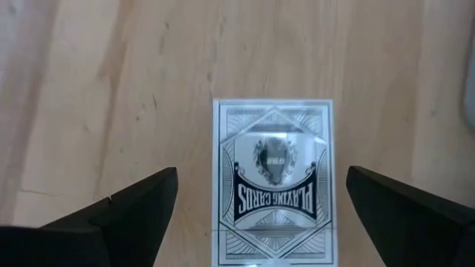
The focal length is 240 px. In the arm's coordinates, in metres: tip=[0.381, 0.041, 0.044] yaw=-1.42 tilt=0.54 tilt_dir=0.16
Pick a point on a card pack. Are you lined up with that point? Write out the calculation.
Card pack: pixel (274, 182)
Spot straight below the gripper: (259, 176)
Gap right in the picture ≈ 0.009 m
Gap up in the picture ≈ -0.002 m
Picture right, in the arm's axes = (cos(yaw), sin(yaw)) = (cos(-1.42), sin(-1.42)) = (0.150, -0.989)
Picture up, in the arm's axes = (-sin(yaw), cos(yaw)) = (0.989, 0.150)
Move = gap right · picture right + gap up · picture up = 0.009 · (0.150, -0.989) + (-0.002) · (0.989, 0.150) = (-0.001, -0.009) m
New position = tip + move = (0.381, 0.041) + (-0.001, -0.009) = (0.380, 0.032) m
Distance to move = √((-0.001)² + (-0.009)²) = 0.009 m
Lined up (within 0.02 m)? 0.009 < 0.02, so yes
